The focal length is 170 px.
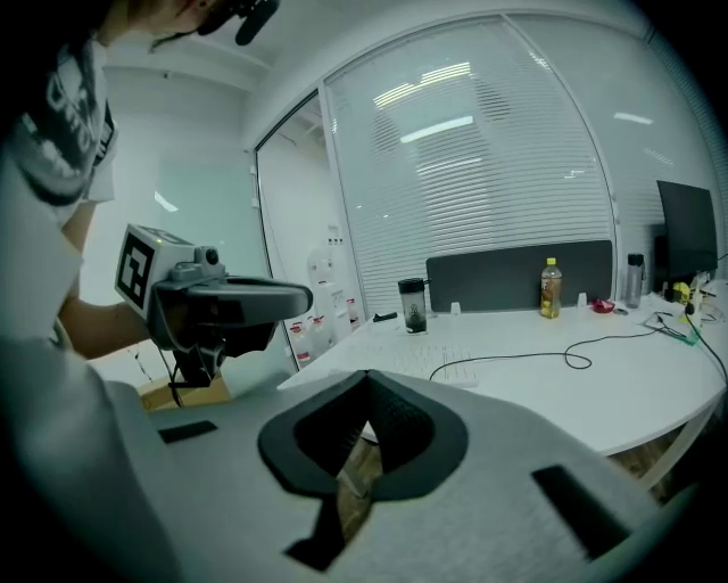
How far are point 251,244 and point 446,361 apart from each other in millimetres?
1588

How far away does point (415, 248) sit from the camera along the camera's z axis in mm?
748

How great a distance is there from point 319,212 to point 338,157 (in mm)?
1606

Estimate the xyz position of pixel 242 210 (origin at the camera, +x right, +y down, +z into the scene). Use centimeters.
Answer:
(-106.4, -65.5, 122.6)

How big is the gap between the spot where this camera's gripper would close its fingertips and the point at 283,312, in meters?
0.072

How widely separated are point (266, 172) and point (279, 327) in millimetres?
1777

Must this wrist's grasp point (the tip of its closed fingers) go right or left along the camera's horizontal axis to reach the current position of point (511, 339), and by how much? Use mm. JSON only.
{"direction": "right", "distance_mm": 434}

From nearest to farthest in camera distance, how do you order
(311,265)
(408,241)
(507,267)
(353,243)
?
(507,267) → (408,241) → (353,243) → (311,265)

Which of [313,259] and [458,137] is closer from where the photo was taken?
[458,137]

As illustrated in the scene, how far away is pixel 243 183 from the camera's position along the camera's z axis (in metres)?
1.218

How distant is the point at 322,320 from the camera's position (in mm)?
1965

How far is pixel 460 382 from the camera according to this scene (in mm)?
298

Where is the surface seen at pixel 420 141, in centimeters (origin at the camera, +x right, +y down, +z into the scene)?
(24.9, -65.6, 62.5)

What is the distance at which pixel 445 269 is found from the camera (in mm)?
663

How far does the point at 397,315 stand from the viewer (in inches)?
31.11

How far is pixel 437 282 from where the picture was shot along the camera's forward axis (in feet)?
2.264

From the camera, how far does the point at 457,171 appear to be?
58.7cm

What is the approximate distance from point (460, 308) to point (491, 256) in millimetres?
241

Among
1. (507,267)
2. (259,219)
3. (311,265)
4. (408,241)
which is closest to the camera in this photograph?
(507,267)

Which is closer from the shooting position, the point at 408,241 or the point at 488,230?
the point at 488,230

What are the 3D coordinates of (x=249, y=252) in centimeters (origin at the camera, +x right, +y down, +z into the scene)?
(-98.6, -28.4, 128.1)

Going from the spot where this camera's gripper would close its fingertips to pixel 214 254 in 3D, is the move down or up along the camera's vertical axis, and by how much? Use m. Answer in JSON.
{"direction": "up", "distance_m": 0.086}

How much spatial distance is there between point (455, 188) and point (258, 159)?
5.910ft

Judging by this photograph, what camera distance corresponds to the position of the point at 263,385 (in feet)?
4.042

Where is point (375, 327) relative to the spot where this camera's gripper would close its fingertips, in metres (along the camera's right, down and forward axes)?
(0.052, 0.127, 0.616)

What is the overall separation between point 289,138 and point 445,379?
312.5 cm

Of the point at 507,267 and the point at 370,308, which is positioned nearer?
the point at 507,267
